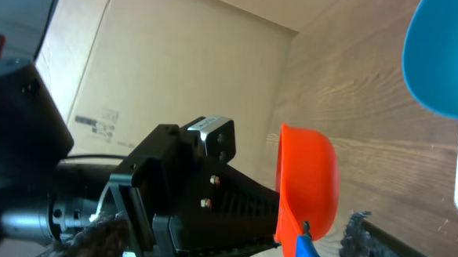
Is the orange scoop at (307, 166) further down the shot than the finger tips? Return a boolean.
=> False.
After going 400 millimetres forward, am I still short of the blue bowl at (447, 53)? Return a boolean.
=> False
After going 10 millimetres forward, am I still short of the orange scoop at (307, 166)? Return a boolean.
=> True
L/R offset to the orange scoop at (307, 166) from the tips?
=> 30 millimetres to the right.
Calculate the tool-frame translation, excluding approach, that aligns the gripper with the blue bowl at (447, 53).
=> 205 millimetres to the right, then 41 millimetres up.
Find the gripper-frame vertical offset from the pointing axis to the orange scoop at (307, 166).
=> 13 millimetres up.
